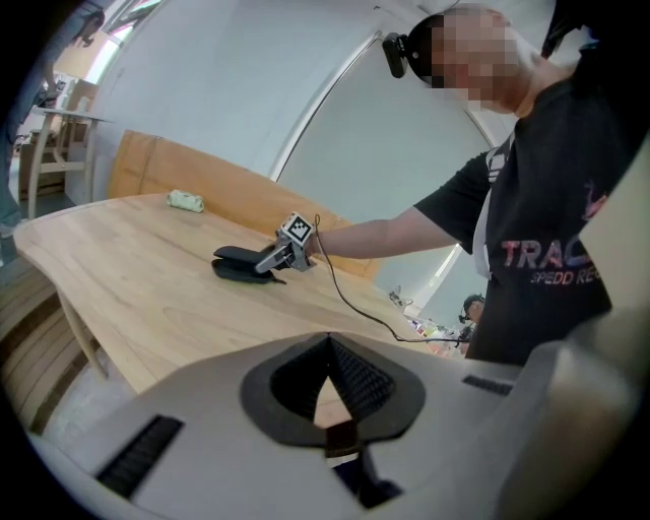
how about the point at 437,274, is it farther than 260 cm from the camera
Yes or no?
no
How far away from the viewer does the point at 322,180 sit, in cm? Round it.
Around 91 cm.
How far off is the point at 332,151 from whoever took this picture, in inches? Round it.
33 in.
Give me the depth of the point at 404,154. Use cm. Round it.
90 cm from the camera.
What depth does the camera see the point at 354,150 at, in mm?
I'd estimate 862 mm.
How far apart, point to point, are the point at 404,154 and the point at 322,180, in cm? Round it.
Estimated: 63 cm.
